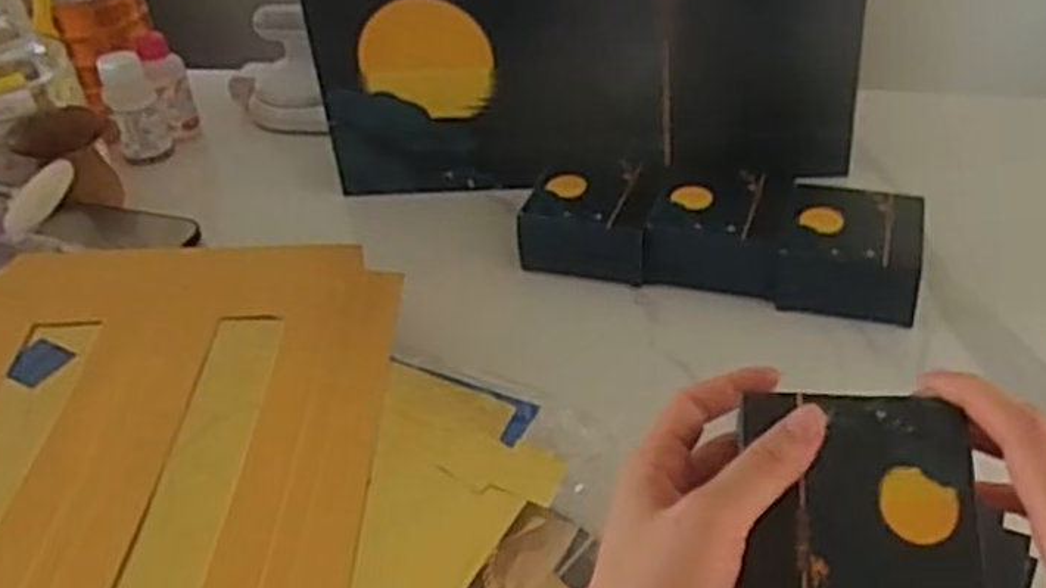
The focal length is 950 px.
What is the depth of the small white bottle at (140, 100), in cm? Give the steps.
Opposite edges: (117, 51), (153, 162)
True size ~ 8.9 cm
Size in the image = sqrt((153 - 117)**2 + (162 - 51)**2) = 117 px
Depth = focal length * true size / size in the image = 950 * 8.9 / 117 = 72.3 cm
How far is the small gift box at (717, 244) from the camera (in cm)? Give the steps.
Opposite edges: (643, 236), (778, 235)
True size ~ 9.0 cm
Size in the image = sqrt((778 - 643)**2 + (236 - 235)**2) = 135 px
Depth = focal length * true size / size in the image = 950 * 9.0 / 135 = 63.3 cm
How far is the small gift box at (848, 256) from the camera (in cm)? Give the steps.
Opposite edges: (778, 242), (922, 263)
True size ~ 9.3 cm
Size in the image = sqrt((922 - 778)**2 + (263 - 242)**2) = 146 px
Depth = focal length * true size / size in the image = 950 * 9.3 / 146 = 60.5 cm
